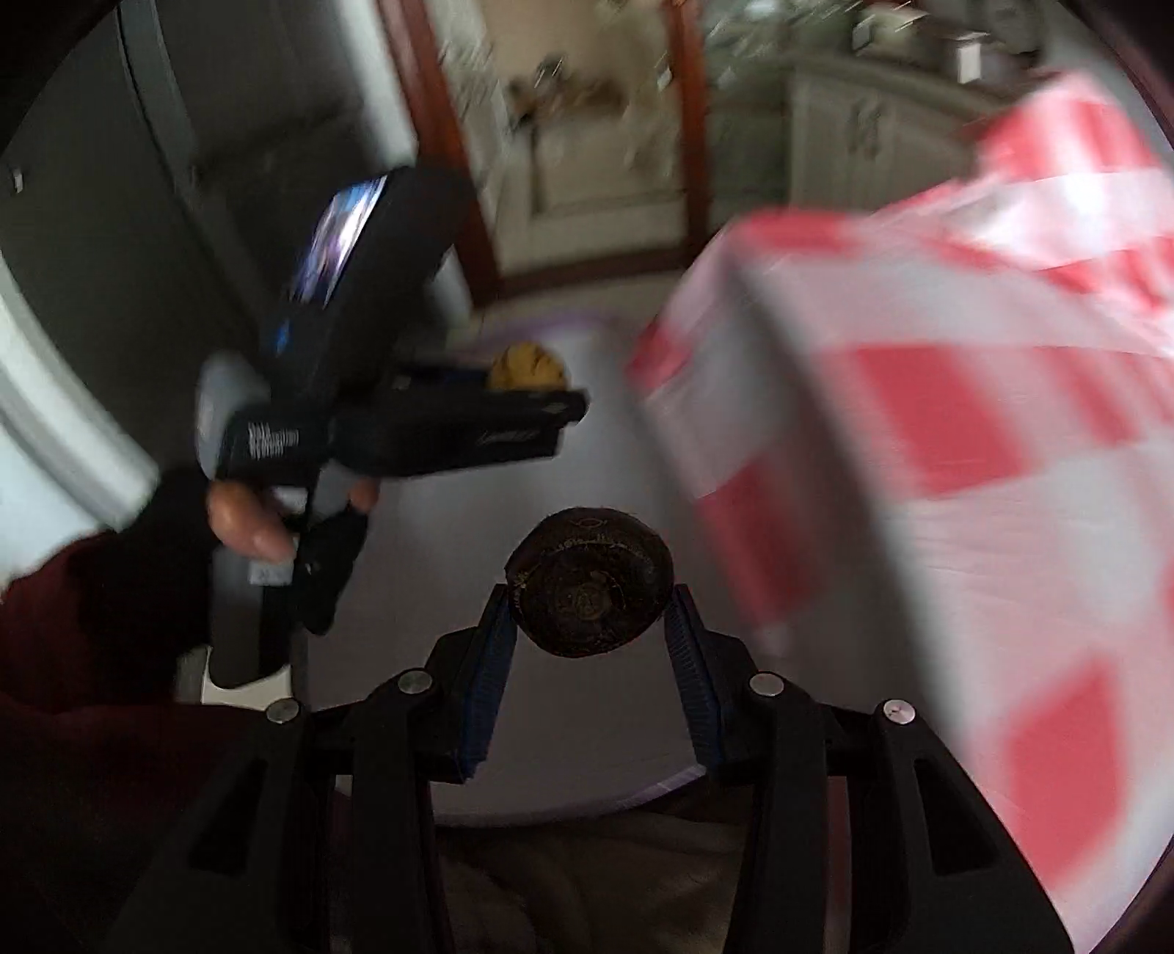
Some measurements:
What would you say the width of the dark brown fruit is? Approx. 4.2 cm.
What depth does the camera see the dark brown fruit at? Approx. 11.1 cm.
